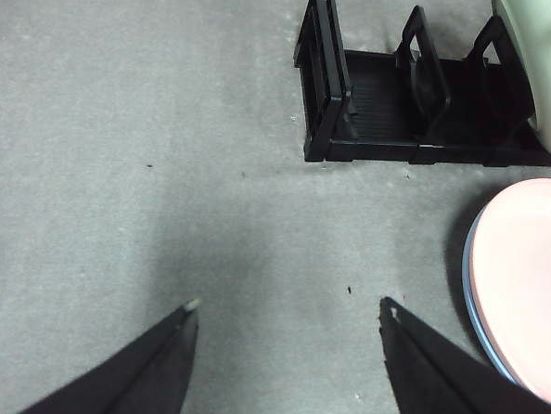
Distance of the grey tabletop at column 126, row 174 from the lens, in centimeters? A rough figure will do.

33 cm

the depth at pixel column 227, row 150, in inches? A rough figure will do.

14 in

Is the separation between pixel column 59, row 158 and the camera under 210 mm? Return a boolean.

False

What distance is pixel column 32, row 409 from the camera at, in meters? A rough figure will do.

0.07 m

